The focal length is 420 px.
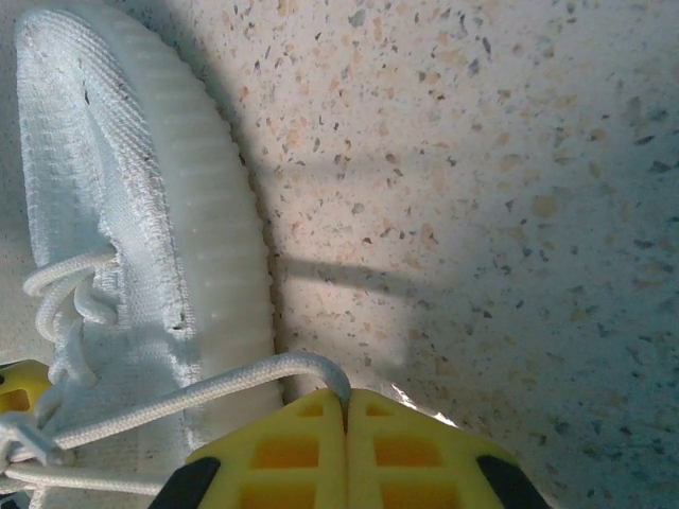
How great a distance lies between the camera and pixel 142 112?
11.4cm

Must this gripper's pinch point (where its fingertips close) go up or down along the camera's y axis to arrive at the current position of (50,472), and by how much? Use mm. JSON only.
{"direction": "down", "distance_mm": 17}

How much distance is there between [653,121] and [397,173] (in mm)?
47

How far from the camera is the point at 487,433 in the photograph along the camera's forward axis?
8.9 cm

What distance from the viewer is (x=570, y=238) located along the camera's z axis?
0.07 meters

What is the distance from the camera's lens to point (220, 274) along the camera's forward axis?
0.11m

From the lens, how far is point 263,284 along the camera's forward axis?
0.387 ft

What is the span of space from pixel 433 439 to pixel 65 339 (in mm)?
111

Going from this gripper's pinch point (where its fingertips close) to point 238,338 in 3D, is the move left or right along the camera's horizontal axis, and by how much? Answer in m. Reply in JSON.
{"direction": "left", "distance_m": 0.029}

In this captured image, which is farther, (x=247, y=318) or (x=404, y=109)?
(x=247, y=318)

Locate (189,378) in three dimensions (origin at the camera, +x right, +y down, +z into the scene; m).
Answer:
(-0.039, 0.031, 0.107)

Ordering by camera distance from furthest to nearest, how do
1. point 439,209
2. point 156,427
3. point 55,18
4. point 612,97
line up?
point 55,18, point 156,427, point 439,209, point 612,97

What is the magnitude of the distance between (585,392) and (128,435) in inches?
4.26

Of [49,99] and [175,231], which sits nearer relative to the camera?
[175,231]

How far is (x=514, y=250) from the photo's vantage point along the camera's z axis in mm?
80

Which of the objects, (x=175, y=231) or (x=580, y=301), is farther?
(x=175, y=231)

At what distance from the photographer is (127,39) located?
125mm

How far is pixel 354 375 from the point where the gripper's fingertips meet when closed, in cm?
1.8

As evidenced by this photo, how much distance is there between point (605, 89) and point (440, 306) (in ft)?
0.16

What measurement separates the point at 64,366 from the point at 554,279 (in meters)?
0.13

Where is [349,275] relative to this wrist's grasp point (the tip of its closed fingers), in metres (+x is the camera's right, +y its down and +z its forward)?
(0.001, -0.030, 0.014)

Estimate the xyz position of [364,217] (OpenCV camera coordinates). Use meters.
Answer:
(0.006, -0.010, 0.101)

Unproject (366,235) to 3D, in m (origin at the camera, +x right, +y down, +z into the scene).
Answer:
(0.006, -0.006, 0.101)

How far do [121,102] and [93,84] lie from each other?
16mm

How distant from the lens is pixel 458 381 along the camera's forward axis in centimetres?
9.2

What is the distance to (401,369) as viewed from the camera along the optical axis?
101 millimetres

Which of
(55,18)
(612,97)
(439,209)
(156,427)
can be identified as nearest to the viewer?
(612,97)
